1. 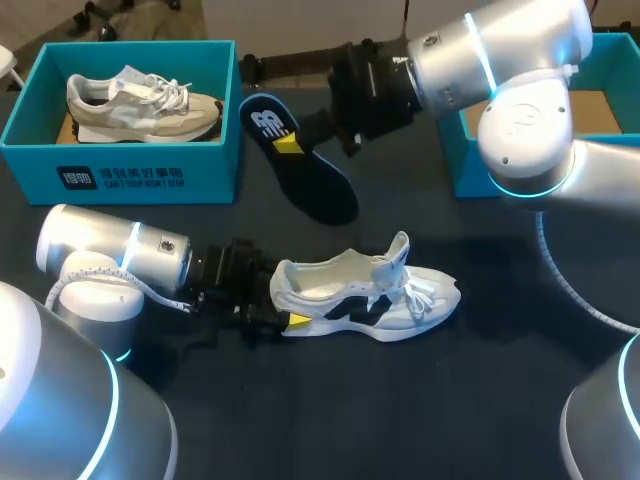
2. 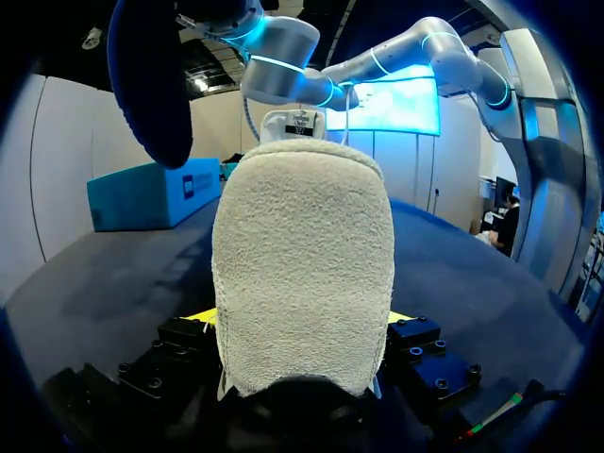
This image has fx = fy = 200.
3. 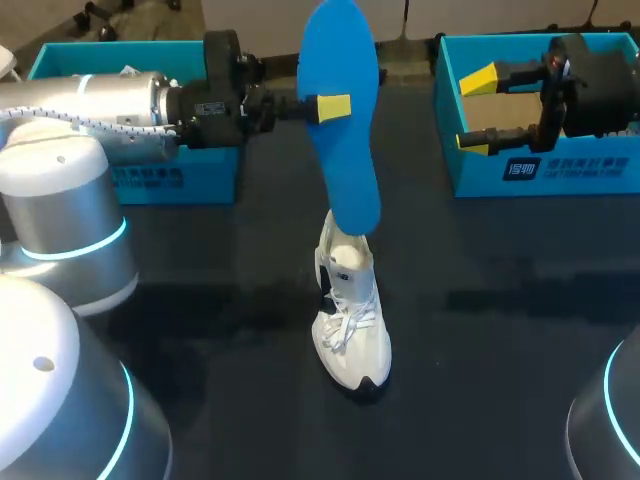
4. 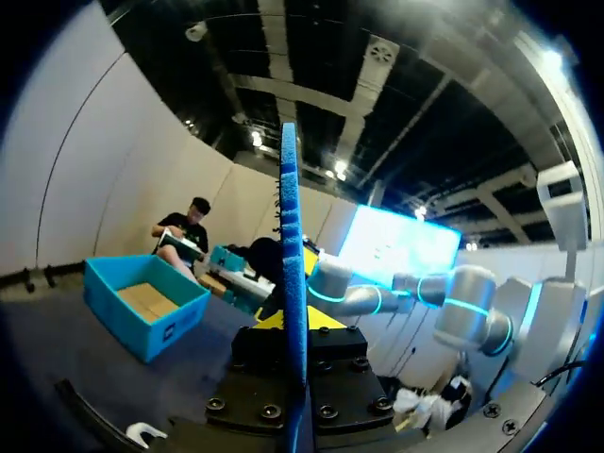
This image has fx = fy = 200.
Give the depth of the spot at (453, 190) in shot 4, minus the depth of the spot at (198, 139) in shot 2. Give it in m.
2.03 m

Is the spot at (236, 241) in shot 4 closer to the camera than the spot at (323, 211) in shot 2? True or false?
false

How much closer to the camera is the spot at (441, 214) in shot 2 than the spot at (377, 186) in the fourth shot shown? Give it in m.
3.46 m

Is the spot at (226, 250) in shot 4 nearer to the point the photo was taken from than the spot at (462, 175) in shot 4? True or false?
true

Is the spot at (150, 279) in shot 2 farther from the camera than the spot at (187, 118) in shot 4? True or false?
false

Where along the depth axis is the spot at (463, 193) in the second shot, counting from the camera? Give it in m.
approximately 1.95 m

